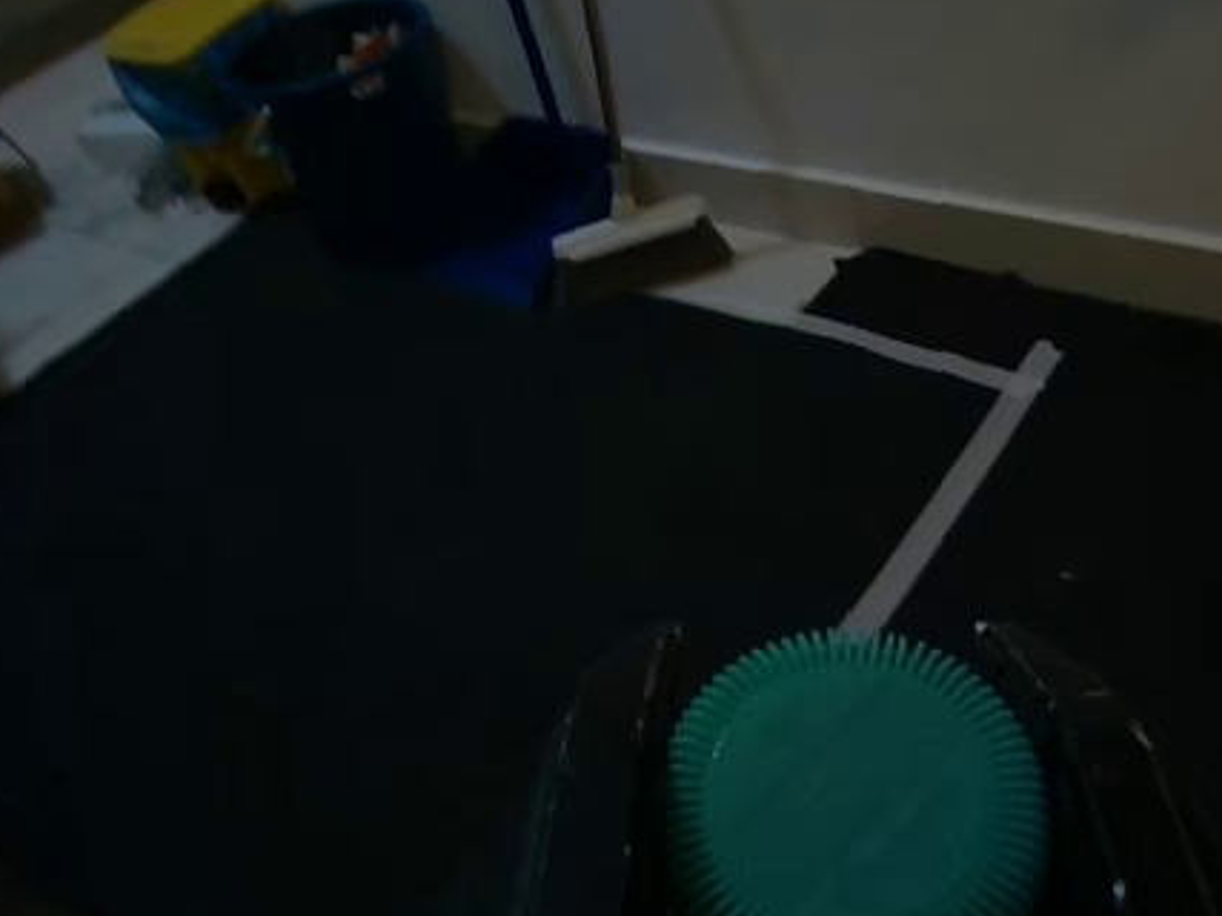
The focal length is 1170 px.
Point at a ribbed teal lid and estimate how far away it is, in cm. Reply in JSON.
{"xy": [857, 791], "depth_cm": 8.0}
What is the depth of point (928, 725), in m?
0.082
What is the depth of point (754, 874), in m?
0.078
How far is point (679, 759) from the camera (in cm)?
8.4
